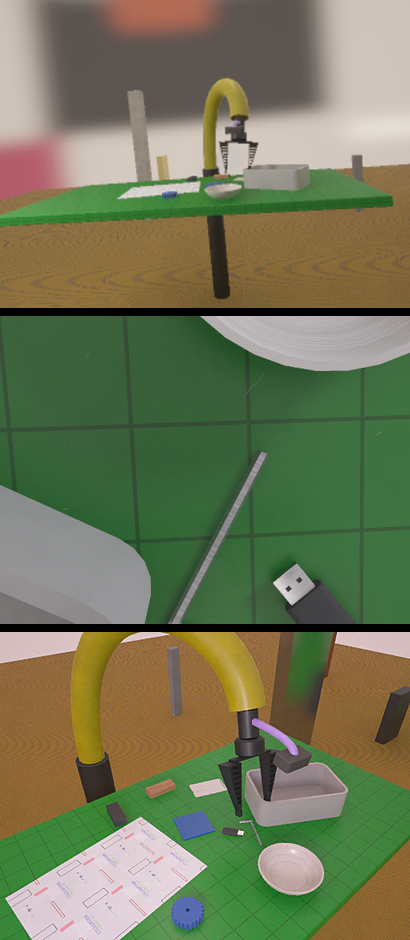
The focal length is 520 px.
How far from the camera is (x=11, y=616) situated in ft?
0.646

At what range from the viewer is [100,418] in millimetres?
192

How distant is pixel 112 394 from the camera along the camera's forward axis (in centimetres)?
19.2

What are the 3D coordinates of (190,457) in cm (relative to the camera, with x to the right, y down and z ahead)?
(-0.6, -0.5, 19.5)

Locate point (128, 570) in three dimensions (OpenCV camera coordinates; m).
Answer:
(-0.026, 0.033, 0.174)

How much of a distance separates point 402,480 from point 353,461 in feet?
0.071

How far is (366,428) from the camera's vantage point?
19.5 cm

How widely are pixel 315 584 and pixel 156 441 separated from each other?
0.082m

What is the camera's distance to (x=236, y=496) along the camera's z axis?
0.193m

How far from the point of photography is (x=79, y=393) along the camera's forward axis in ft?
0.627

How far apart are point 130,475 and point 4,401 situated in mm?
51

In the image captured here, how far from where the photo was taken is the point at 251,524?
0.198 metres

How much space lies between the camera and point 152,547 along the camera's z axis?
19.8 centimetres

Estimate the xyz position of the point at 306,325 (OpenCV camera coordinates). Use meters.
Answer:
(0.035, -0.050, 0.180)

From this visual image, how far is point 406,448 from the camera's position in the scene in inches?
7.74
